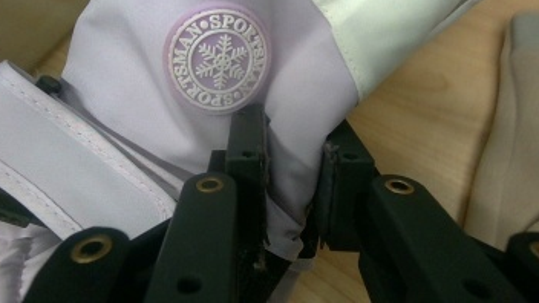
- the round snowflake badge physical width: 2.6 centimetres
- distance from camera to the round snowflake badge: 8.4 centimetres
